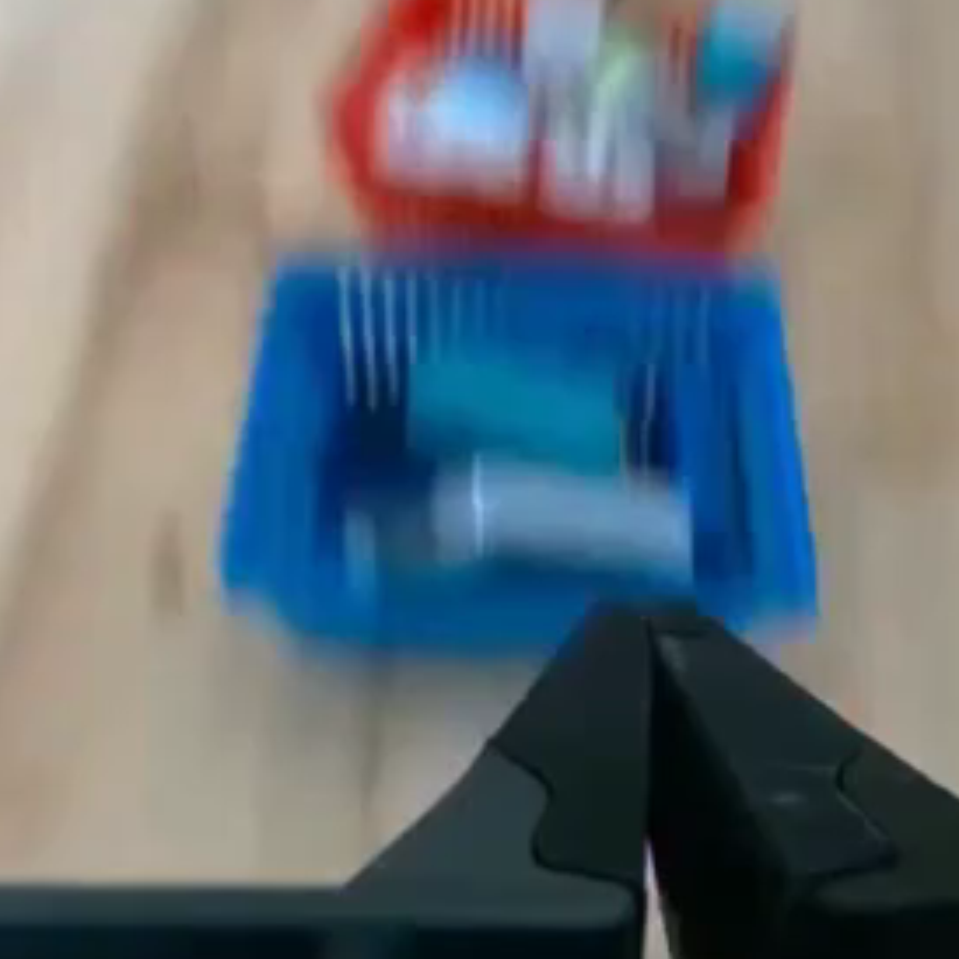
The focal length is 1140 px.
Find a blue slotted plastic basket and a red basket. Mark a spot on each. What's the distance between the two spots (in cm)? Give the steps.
Blue slotted plastic basket: at (673, 327), depth: about 35.1 cm
Red basket: at (446, 12), depth: about 45.3 cm
Offset in the image plane: about 15.8 cm
Depth offset = 45.3 - 35.1 = 10.2 cm
Distance = sqrt(offset in the image plane^2 + depth offset^2) = sqrt(15.8^2 + 10.2^2) = 18.8 cm
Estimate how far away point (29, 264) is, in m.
0.427
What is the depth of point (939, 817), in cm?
6.4
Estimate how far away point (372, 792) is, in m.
0.315
